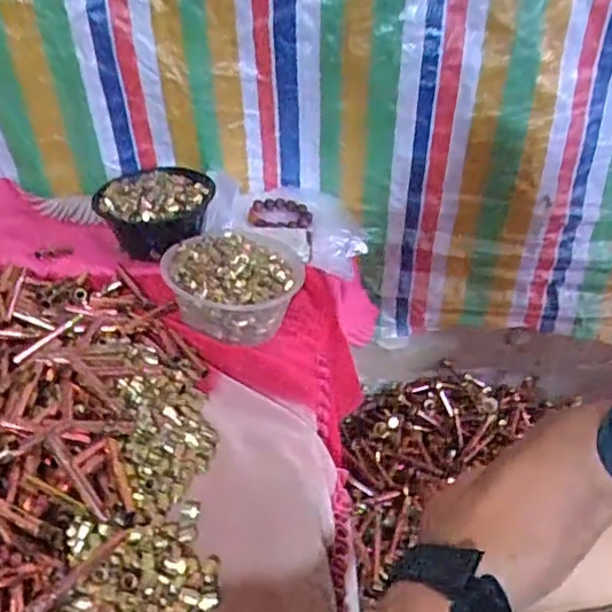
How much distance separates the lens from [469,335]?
1.256m

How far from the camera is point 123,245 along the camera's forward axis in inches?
36.93

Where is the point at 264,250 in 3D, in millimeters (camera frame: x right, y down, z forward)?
(-51, -68, 802)

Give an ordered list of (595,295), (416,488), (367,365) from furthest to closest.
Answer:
(367,365), (595,295), (416,488)

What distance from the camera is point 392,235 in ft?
3.587

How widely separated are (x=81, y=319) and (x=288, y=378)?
0.240 meters

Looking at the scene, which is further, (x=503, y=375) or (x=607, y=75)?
(x=503, y=375)

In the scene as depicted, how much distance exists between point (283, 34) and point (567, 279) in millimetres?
606

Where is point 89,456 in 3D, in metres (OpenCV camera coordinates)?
(-0.192, 0.134, 0.583)

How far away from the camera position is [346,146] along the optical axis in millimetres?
1065

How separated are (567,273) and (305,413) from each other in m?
0.617

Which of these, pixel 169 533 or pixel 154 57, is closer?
pixel 169 533

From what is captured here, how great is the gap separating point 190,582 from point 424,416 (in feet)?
2.395

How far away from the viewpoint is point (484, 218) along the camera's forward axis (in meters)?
1.054

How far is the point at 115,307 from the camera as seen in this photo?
2.571ft

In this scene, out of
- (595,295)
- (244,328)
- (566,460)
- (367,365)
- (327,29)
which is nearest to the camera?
(566,460)

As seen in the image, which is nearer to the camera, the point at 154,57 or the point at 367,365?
the point at 154,57

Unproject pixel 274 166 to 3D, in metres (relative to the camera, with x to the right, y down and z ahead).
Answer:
(-0.049, -0.218, 1.028)

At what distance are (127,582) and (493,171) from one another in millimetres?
795

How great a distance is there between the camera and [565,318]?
1.142m

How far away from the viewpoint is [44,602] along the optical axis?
18.92 inches

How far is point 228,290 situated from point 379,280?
0.466 meters

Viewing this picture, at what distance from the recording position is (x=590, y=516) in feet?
1.274
